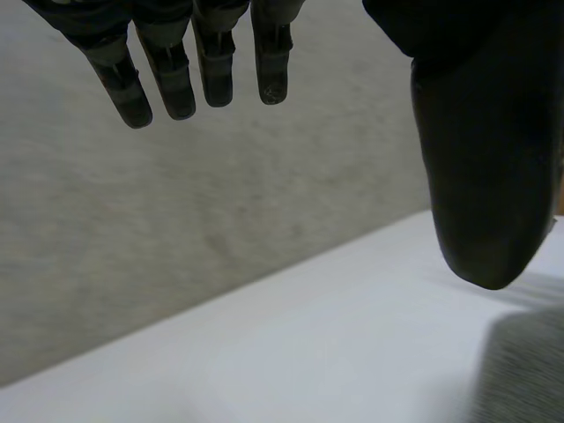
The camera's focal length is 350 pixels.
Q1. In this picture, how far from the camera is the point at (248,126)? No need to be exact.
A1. 69 cm

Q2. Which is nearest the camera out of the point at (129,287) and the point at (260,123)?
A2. the point at (129,287)

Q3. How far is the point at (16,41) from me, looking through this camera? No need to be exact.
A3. 50 cm

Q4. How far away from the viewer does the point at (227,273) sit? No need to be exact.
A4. 69 cm

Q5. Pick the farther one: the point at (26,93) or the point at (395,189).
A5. the point at (395,189)

